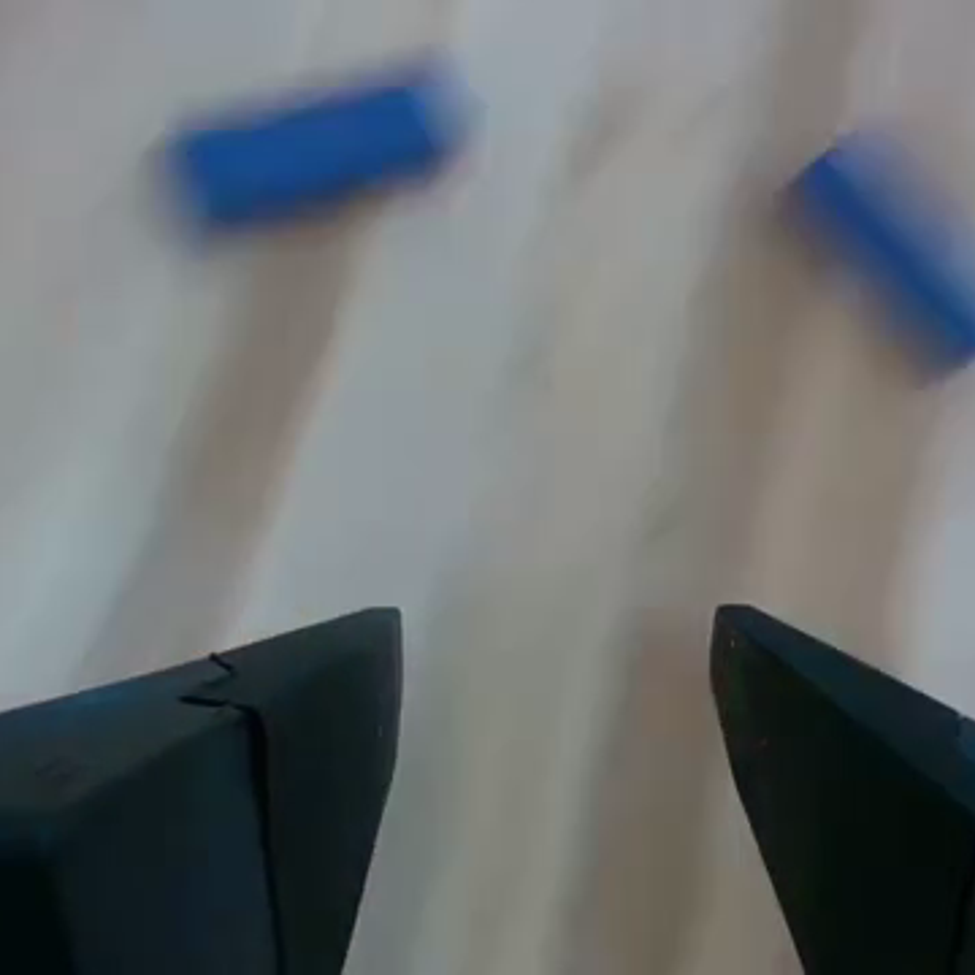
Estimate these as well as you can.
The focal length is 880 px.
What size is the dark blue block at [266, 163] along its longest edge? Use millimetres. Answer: 71 mm
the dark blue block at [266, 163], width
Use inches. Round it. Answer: 1 in
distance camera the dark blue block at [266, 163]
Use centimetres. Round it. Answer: 22 cm
